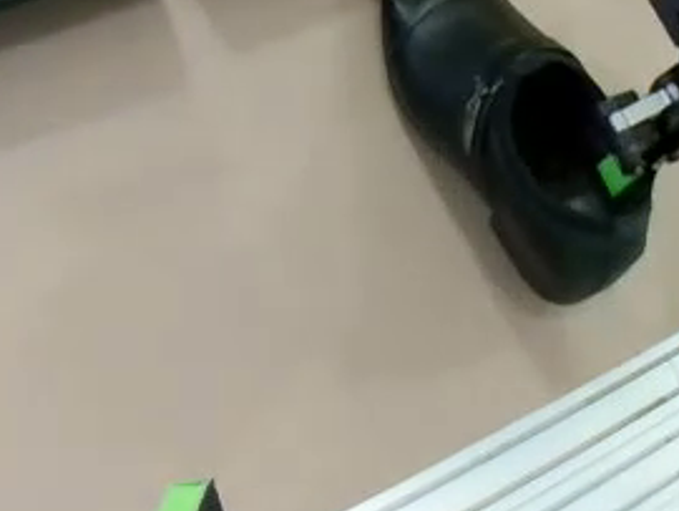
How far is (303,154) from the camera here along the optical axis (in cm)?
57.3

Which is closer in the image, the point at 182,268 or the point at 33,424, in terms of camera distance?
the point at 33,424

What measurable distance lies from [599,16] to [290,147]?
0.265 meters

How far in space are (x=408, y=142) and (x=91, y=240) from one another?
0.693 feet

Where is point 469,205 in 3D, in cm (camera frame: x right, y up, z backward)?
(8.3, 3.2, -58.4)

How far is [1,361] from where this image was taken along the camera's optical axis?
500 millimetres

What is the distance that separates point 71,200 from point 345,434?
213 mm

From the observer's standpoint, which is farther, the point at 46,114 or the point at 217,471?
the point at 46,114

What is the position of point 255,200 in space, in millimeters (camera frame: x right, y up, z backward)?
(-52, 33, -559)

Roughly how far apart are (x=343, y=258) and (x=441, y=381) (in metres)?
0.095

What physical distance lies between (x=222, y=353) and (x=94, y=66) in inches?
7.91

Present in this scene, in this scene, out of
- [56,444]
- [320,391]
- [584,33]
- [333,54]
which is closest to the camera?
[56,444]

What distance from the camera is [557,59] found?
492 millimetres

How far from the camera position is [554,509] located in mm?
674

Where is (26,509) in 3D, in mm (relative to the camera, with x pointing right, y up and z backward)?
(-177, -140, -479)

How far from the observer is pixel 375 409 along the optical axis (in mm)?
532

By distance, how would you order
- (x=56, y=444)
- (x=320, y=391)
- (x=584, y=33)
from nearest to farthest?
(x=56, y=444), (x=320, y=391), (x=584, y=33)

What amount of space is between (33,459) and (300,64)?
29.9 cm

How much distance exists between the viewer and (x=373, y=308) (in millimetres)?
551

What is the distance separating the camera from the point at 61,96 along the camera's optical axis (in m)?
0.555

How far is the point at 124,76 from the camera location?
22.30 inches

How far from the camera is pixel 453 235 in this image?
0.576 meters

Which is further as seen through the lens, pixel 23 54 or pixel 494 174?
pixel 23 54
